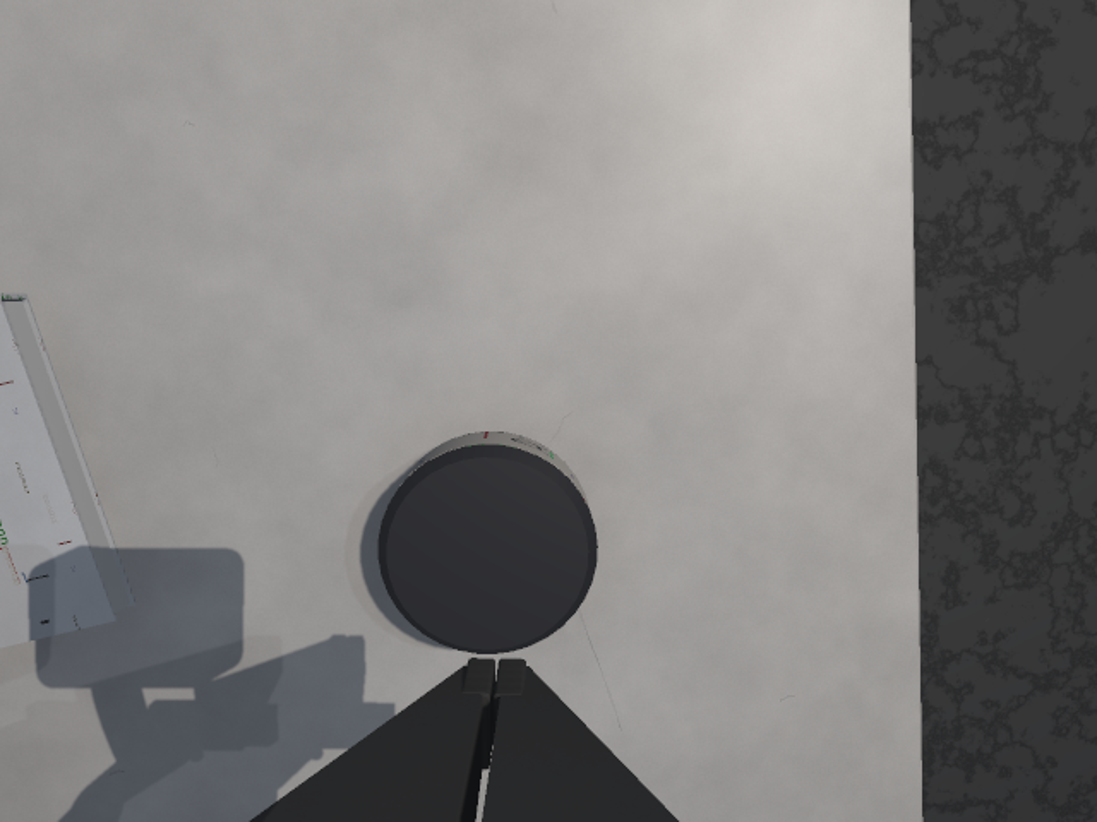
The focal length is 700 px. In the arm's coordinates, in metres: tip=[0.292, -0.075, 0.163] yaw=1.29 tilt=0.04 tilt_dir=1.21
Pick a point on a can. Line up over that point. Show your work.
Can: pixel (489, 543)
Spot straight below the gripper: (508, 521)
Offset right in the image: about -0.007 m
Offset up in the image: about -0.008 m
Image right, in the arm's axes = (cos(yaw), sin(yaw)) = (cos(1.29), sin(1.29)) = (0.277, 0.961)
Image up, in the arm's axes = (-sin(yaw), cos(yaw)) = (-0.961, 0.277)
Move = offset right * image right + offset up * image up = -0.007 * (0.277, 0.961) + (-0.008) * (-0.961, 0.277) = (0.006, -0.009) m
Goal = tip + move = (0.292, -0.075) + (0.006, -0.009) = (0.298, -0.084) m
Length of the move = sqrt(0.006^2 + (-0.009)^2) = 0.011 m
Lined up before the move (within 0.02 m)? 0.011 < 0.02, so yes
